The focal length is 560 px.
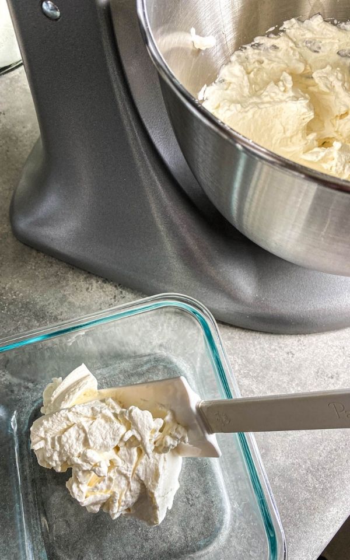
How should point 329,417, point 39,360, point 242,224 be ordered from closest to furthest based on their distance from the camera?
point 329,417 < point 242,224 < point 39,360

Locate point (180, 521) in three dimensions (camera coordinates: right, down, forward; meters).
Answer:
(0.01, 0.24, 0.56)

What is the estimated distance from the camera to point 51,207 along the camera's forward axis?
673 millimetres

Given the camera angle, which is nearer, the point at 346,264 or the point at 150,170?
the point at 346,264

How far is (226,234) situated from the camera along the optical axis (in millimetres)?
621

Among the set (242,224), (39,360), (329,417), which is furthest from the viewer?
(39,360)

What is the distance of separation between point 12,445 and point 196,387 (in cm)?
21

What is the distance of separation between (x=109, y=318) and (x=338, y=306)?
0.84ft

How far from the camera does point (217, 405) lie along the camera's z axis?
48cm

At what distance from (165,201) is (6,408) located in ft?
0.94

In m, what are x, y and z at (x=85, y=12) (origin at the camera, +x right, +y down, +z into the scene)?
(-0.08, -0.23, 0.48)

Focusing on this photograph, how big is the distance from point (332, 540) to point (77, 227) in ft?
1.94

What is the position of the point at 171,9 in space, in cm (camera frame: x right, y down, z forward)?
(0, -25, 51)

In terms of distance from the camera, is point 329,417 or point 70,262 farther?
point 70,262

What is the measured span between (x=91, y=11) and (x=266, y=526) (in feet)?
1.62

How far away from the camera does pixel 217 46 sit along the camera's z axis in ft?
1.97

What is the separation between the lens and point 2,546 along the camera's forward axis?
0.55 meters

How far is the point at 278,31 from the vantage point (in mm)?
649

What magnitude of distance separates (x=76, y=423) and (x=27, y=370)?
0.44ft

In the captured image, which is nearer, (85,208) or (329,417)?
(329,417)

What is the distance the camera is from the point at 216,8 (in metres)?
0.58

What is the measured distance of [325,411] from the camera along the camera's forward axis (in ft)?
1.30

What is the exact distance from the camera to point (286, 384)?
636mm
